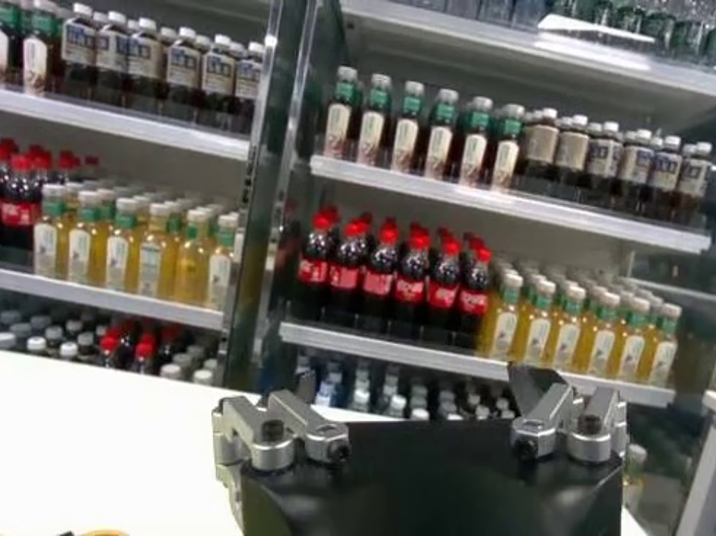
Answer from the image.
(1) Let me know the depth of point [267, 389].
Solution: Approximately 1.035 metres
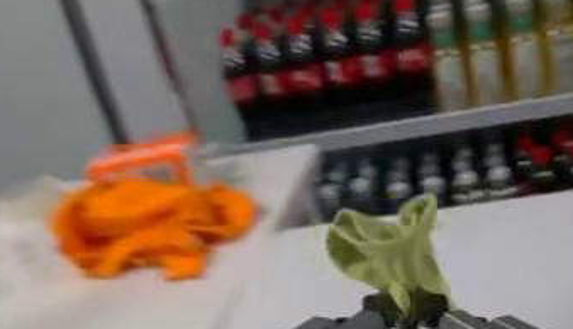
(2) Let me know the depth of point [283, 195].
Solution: Approximately 0.791 metres
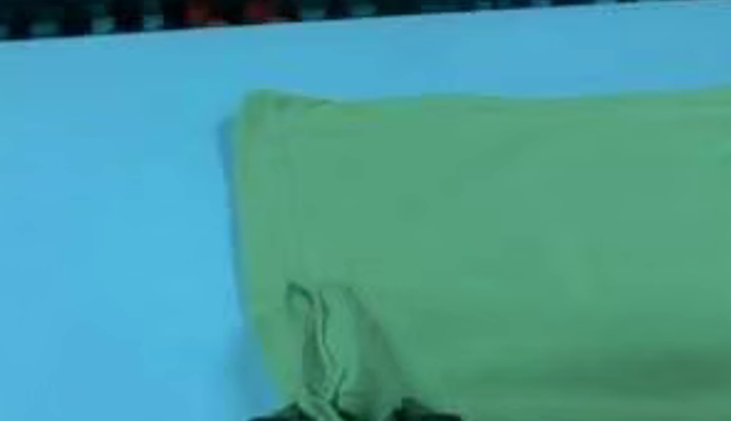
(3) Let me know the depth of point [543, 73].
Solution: Approximately 0.498 metres
